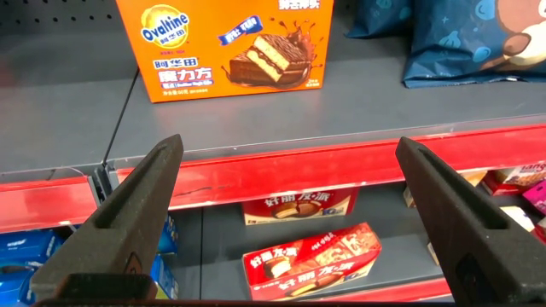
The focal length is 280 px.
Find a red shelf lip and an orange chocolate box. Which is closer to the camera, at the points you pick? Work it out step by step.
Red shelf lip: pixel (223, 180), depth ≈ 23.6 cm
Orange chocolate box: pixel (293, 269), depth ≈ 47.4 cm
Depths: 23.6 < 47.4
Closer: red shelf lip
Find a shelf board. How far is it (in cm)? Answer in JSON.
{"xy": [404, 265], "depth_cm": 58.9}
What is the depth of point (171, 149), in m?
0.113
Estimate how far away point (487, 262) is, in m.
0.072
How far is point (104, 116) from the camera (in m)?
0.271
